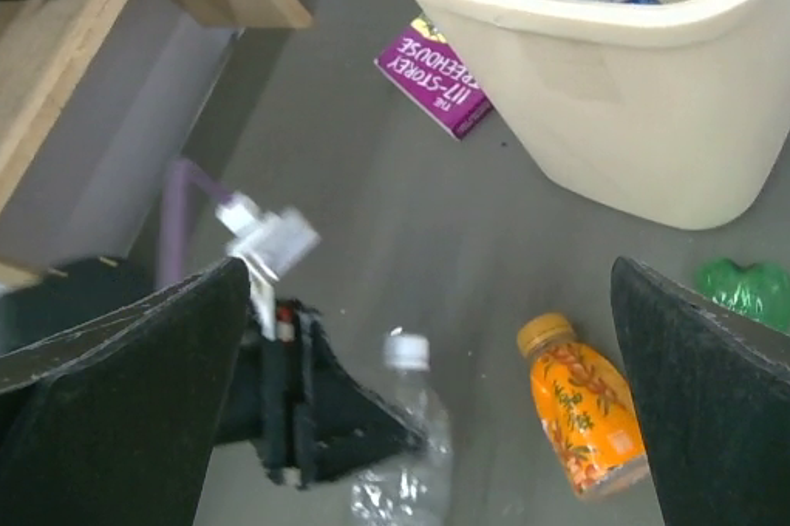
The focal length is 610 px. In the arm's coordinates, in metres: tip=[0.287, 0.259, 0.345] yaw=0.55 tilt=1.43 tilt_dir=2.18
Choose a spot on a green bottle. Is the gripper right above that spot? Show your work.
Green bottle: at (758, 291)
Going straight down, the gripper lands at: (613, 433)
Offset right in the image ~ 0.098 m
Offset up in the image ~ 0.075 m
Image right, in the arm's axes = (cos(yaw), sin(yaw)) = (cos(0.55), sin(0.55)) = (0.853, 0.523)
Image up, in the arm's axes = (-sin(yaw), cos(yaw)) = (-0.523, 0.853)
Move = offset right * image right + offset up * image up = 0.098 * (0.853, 0.523) + 0.075 * (-0.523, 0.853) = (0.044, 0.115) m
Target = tip + move = (0.287, 0.259) + (0.044, 0.115) = (0.331, 0.374) m
Distance to move = sqrt(0.044**2 + 0.115**2) = 0.123 m
Lined up (within 0.02 m)? 0.123 >= 0.02, so no
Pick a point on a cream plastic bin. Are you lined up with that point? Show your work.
Cream plastic bin: at (657, 112)
Going straight down, the gripper lands at: (613, 433)
Offset right in the image ~ 0.062 m
Offset up in the image ~ 0.124 m
Image right, in the arm's axes = (cos(yaw), sin(yaw)) = (cos(0.55), sin(0.55)) = (0.853, 0.523)
Image up, in the arm's axes = (-sin(yaw), cos(yaw)) = (-0.523, 0.853)
Move = offset right * image right + offset up * image up = 0.062 * (0.853, 0.523) + 0.124 * (-0.523, 0.853) = (-0.012, 0.138) m
Target = tip + move = (0.287, 0.259) + (-0.012, 0.138) = (0.275, 0.397) m
Distance to move = sqrt((-0.012)**2 + 0.138**2) = 0.139 m
Lined up (within 0.02 m)? 0.139 >= 0.02, so no
